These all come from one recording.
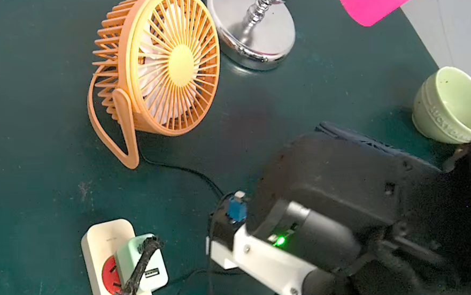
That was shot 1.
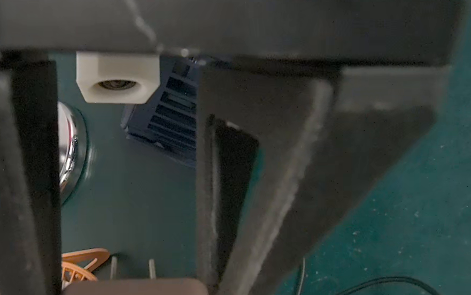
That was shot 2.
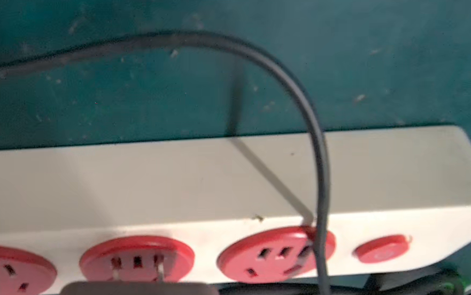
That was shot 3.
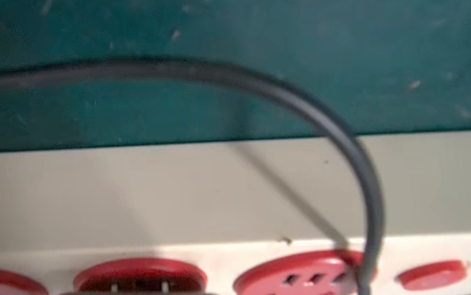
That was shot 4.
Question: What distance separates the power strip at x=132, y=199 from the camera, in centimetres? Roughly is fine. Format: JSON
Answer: {"value_cm": 8}

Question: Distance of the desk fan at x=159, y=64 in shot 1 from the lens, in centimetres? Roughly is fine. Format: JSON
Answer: {"value_cm": 34}

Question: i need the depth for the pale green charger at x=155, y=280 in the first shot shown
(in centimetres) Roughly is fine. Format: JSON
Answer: {"value_cm": 26}

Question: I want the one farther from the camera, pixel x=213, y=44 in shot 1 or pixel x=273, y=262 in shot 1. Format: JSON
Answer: {"value": "pixel x=213, y=44 in shot 1"}

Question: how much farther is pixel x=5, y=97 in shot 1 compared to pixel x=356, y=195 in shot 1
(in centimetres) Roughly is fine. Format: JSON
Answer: {"value_cm": 14}

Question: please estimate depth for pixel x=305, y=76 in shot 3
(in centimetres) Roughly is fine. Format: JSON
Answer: {"value_cm": 10}

